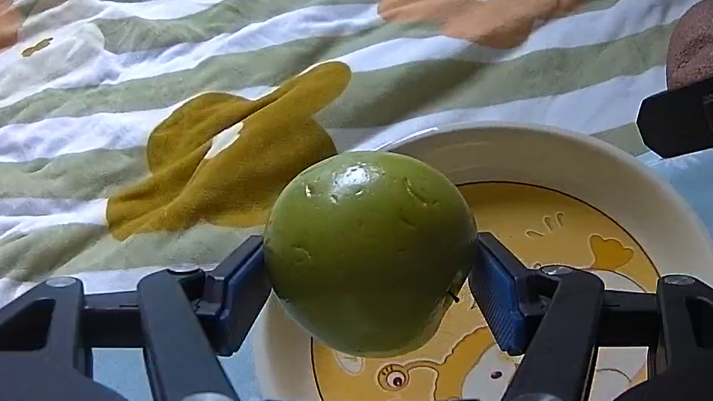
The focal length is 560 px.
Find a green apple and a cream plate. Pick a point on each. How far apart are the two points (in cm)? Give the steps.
Green apple: pixel (369, 241), depth ≈ 11.6 cm
Cream plate: pixel (561, 197), depth ≈ 27.1 cm
Offset in the image plane ≈ 9.7 cm
Depth offset = 27.1 - 11.6 = 15.5 cm
Distance = √(offset in the image plane² + depth offset²) = √(9.7² + 15.5²) = 18.3 cm
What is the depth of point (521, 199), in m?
0.275
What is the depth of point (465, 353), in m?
0.222
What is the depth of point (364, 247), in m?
0.116
